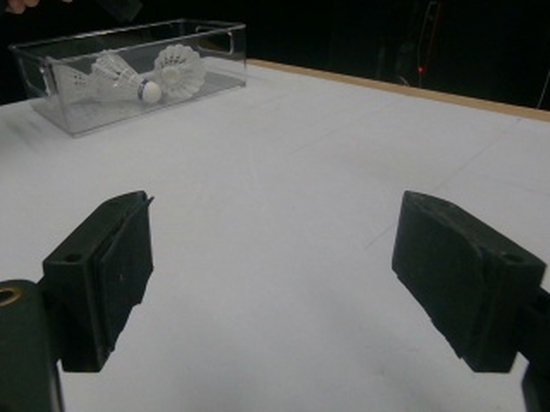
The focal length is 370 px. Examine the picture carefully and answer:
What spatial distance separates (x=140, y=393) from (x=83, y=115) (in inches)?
12.51

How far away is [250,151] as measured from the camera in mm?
339

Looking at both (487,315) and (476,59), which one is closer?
(487,315)

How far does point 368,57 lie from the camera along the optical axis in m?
1.59

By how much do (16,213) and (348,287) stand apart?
0.24 m

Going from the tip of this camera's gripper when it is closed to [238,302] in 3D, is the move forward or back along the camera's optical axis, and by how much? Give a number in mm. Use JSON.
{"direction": "forward", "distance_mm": 76}

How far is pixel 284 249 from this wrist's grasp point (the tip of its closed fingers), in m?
0.11

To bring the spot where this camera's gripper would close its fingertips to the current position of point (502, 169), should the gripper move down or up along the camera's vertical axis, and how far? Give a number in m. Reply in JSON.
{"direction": "up", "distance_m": 0.035}

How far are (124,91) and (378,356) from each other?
0.36 metres

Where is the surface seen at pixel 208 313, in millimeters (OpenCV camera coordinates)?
(-33, 53, 183)

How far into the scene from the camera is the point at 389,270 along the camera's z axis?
210mm

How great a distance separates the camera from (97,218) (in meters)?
0.08

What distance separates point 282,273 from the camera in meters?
0.21

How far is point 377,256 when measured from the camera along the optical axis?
8.64 inches

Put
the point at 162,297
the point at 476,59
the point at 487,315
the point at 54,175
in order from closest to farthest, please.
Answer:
the point at 487,315, the point at 162,297, the point at 54,175, the point at 476,59

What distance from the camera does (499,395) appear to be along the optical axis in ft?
0.50

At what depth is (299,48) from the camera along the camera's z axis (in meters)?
1.30

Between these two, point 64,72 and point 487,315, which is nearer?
point 487,315

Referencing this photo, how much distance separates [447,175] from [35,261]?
0.962 feet

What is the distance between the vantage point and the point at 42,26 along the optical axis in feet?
1.86

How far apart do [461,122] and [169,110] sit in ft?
1.04

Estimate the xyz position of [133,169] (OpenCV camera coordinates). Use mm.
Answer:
(-123, -32, 313)

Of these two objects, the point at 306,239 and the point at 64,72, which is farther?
the point at 64,72

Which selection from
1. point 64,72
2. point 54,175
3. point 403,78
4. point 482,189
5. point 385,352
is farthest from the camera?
point 403,78

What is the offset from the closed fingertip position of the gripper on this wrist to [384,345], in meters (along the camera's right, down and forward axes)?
(0.049, 0.055, 0.057)

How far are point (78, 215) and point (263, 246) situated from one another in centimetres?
13.7

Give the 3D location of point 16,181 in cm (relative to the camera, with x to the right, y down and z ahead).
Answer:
(-21.9, -2.1, 29.8)
